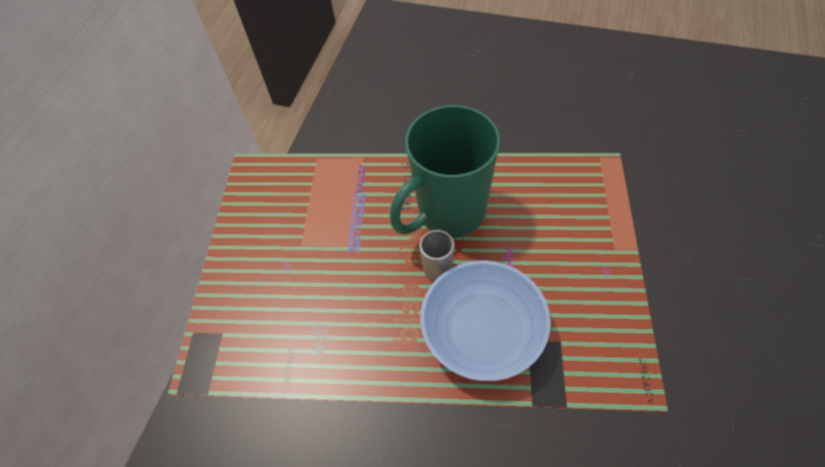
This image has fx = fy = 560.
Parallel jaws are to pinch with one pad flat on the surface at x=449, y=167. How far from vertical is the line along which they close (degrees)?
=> 86 degrees
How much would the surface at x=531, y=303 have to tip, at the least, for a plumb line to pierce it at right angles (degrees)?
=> 57 degrees
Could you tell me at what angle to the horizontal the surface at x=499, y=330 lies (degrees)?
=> 0 degrees
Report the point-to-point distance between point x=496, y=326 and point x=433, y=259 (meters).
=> 0.084 meters
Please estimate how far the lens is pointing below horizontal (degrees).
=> 58 degrees
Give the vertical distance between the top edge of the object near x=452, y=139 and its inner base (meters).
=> 0.103 meters
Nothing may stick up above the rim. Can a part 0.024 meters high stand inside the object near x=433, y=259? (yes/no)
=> Yes
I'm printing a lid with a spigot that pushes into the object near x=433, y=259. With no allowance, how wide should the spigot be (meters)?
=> 0.028 meters
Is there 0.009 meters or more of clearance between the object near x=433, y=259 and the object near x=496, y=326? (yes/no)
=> No
